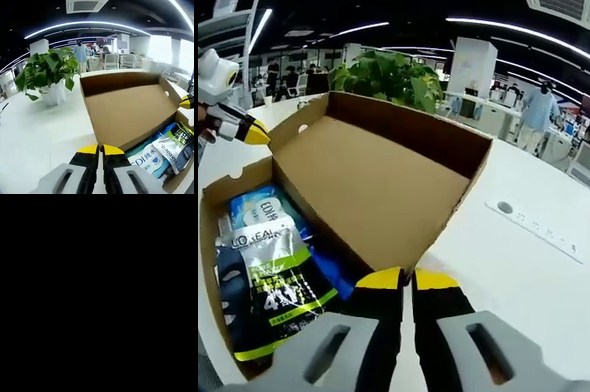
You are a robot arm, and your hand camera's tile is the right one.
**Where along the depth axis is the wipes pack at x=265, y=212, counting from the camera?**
9.1 in.

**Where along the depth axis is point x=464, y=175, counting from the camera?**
7.7 in.

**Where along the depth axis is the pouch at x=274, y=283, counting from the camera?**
5.3 in.

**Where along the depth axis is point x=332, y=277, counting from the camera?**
6.4 in.

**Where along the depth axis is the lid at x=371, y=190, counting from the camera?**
8.0 in.

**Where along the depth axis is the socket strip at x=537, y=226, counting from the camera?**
12.5 in.

